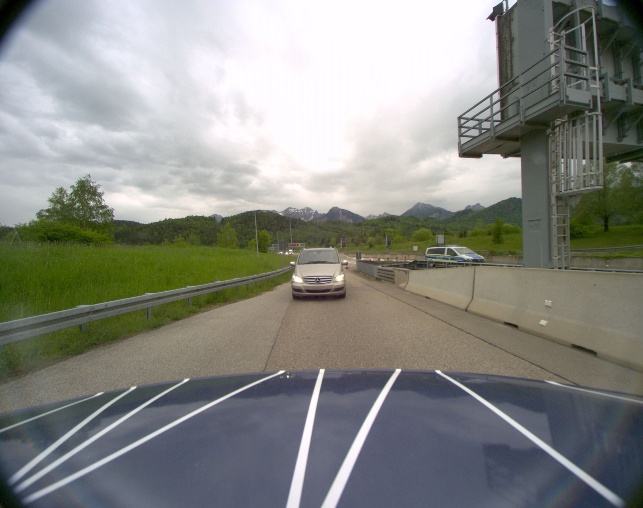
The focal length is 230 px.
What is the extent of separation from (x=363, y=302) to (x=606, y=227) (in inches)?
2074

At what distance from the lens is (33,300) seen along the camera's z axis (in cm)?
548

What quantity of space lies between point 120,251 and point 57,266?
17.3 feet

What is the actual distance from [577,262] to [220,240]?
209 feet

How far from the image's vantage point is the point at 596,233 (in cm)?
3646

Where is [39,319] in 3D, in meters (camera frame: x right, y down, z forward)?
(-6.37, 1.41, 5.07)

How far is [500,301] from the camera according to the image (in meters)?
4.81

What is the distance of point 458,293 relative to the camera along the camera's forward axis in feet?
20.2

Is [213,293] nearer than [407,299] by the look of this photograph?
Yes

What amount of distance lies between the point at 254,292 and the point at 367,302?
17.3ft

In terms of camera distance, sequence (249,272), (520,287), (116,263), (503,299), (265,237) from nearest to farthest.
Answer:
(520,287), (503,299), (116,263), (249,272), (265,237)

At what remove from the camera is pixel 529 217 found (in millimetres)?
6638

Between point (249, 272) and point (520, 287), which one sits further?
point (249, 272)

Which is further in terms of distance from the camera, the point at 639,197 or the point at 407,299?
the point at 639,197

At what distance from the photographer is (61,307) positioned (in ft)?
18.7

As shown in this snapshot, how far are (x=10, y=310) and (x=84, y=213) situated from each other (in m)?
36.5

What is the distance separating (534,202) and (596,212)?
153ft

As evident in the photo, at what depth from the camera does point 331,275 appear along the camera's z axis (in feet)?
25.2

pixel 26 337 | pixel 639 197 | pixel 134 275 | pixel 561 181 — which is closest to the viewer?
pixel 26 337

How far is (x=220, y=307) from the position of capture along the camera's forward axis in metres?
7.62

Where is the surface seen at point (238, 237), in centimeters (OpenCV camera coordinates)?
(-2294, -532, 6141)

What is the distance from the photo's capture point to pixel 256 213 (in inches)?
1065

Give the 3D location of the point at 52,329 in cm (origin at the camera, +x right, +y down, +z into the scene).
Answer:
(-421, 114, 352)
